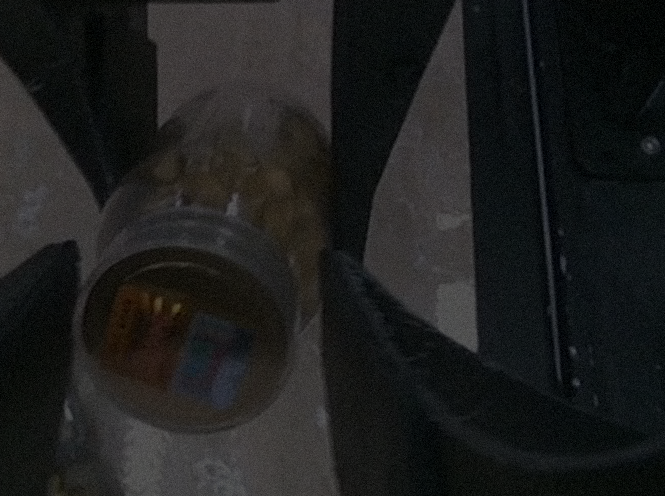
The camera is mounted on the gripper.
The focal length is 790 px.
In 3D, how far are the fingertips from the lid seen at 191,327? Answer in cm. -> around 1.4 centimetres
